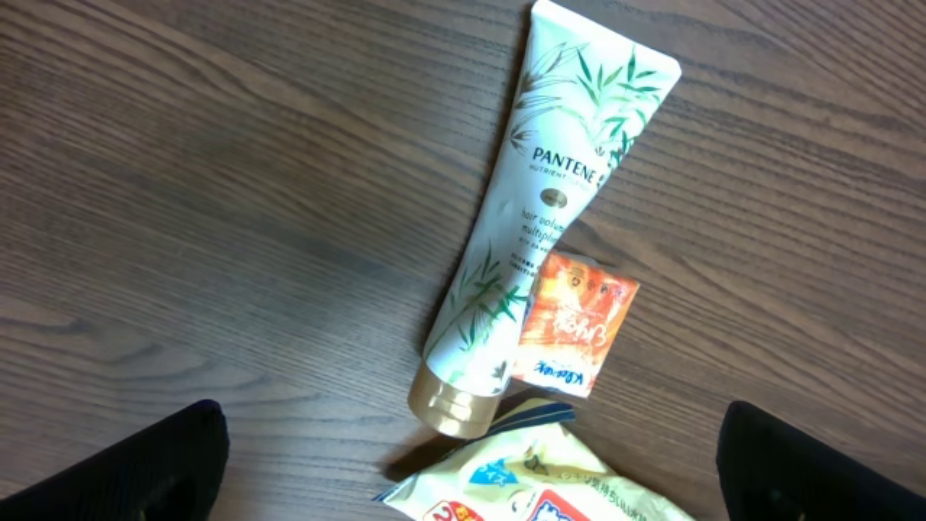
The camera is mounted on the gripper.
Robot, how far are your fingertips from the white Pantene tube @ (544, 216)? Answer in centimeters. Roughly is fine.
Estimated at 13 centimeters.
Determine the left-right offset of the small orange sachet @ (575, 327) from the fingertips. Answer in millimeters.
Something like 59 millimeters right.
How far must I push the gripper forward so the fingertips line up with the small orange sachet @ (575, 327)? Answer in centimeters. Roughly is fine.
About 14 centimeters along the axis.
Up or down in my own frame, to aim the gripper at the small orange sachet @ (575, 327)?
It's down.
